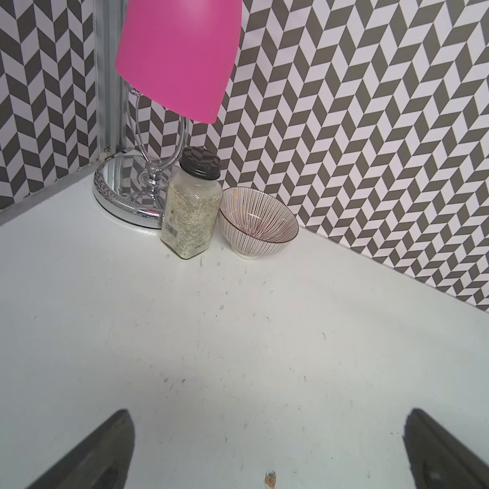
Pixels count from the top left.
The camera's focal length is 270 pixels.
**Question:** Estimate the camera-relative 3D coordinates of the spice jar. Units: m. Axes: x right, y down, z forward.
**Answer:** (-0.072, -0.071, 0.289)

